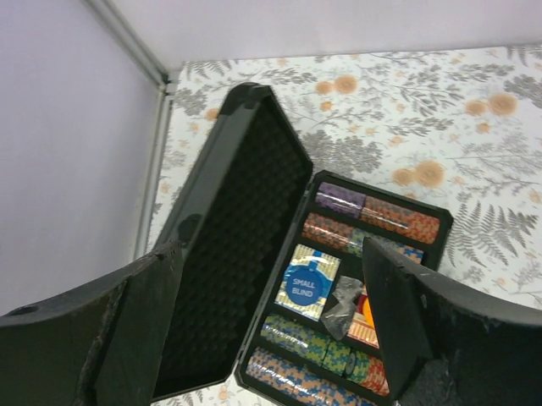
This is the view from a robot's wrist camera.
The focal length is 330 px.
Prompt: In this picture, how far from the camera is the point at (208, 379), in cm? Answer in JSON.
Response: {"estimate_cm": 42}

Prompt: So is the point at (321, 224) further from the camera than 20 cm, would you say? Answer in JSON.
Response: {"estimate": true}

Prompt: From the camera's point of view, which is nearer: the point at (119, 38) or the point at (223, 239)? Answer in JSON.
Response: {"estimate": "point at (223, 239)"}

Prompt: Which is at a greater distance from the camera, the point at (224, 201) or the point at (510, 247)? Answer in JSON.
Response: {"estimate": "point at (510, 247)"}

